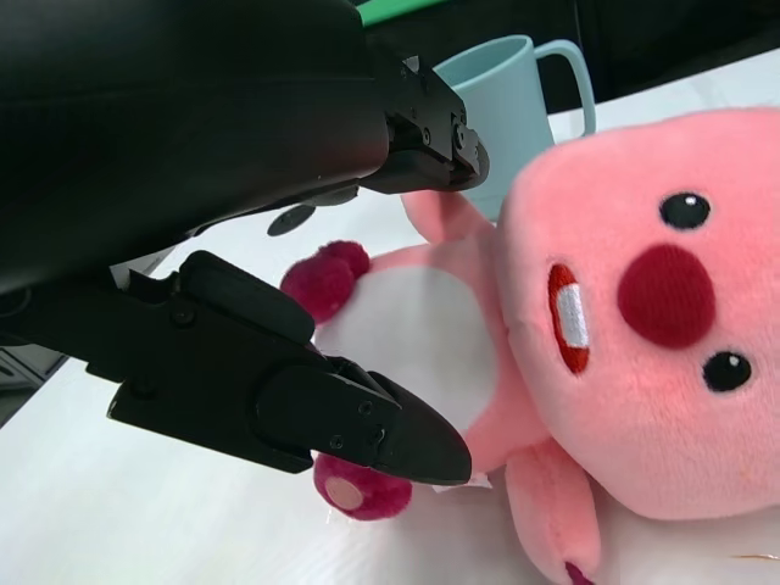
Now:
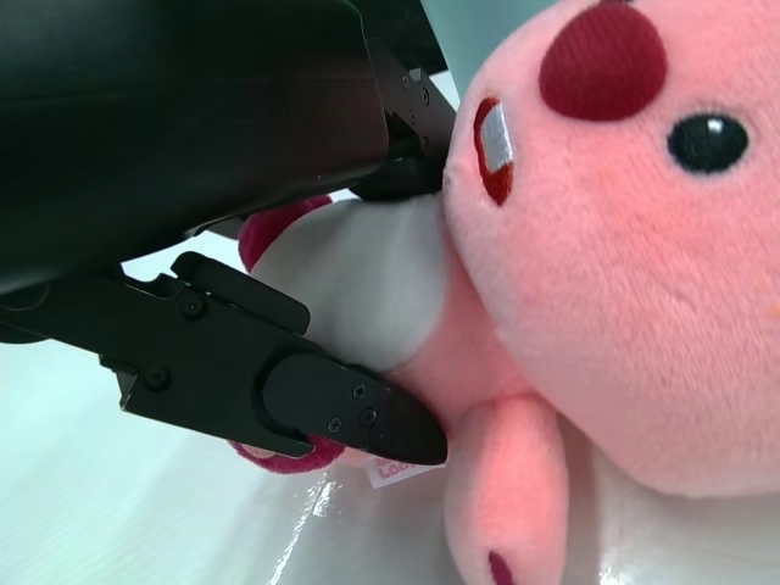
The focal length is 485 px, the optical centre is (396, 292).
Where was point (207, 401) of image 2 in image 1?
on the gripper
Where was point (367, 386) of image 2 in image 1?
on the gripper
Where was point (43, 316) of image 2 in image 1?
on the gripper
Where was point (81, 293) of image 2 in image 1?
on the gripper
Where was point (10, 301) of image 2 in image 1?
on the gripper
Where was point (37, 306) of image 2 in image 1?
on the gripper
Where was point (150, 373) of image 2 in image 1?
on the gripper
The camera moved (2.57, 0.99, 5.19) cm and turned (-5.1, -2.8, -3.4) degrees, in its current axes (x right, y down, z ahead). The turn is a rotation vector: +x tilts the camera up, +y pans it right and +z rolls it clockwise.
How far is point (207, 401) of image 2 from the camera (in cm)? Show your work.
Match in image 1: it moves with the camera, so can't triangulate
Depth by eye ≈ 8.1 cm
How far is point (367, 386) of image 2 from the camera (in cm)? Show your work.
Match in image 1: it moves with the camera, so can't triangulate
Depth by eye ≈ 10.1 cm
